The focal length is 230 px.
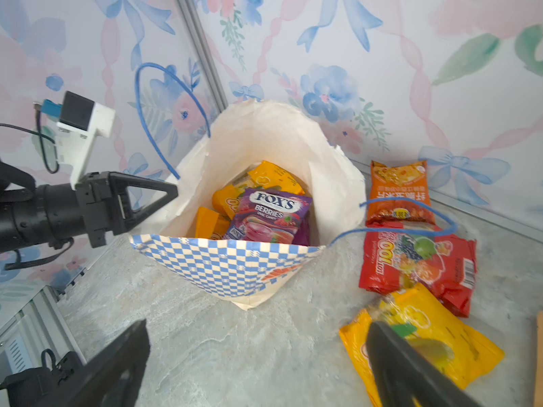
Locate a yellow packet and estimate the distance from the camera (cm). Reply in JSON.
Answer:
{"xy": [444, 316], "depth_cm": 36.2}

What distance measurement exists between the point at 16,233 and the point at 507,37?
0.637 metres

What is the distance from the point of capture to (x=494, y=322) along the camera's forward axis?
0.406 meters

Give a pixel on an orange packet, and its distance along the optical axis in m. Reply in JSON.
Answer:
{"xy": [397, 186], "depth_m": 0.512}

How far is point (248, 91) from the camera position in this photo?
2.352 feet

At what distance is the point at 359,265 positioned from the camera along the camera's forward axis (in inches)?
19.16

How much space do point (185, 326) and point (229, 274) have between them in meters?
0.237

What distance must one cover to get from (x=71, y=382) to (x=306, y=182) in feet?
1.504

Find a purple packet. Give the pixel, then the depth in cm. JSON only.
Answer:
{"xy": [267, 214], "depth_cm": 42.6}

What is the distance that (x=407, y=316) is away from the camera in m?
0.371

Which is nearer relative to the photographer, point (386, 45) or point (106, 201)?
point (106, 201)

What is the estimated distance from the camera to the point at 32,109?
431 mm

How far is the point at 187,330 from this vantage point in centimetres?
47.1

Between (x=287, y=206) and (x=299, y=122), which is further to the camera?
(x=287, y=206)

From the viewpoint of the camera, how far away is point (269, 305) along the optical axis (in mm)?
472

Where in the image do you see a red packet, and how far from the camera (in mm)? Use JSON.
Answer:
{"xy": [419, 260], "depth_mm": 421}

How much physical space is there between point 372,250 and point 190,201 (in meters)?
0.356

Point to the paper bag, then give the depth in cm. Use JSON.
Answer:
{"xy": [228, 267], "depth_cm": 31.9}

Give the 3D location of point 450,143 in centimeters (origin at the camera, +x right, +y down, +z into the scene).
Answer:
(35.3, -11.1, 46.8)

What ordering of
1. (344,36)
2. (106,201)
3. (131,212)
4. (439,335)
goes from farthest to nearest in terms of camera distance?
(344,36) > (439,335) > (131,212) > (106,201)

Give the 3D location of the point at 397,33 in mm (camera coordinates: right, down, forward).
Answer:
(212, -268, 395)

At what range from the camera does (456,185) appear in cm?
52.3
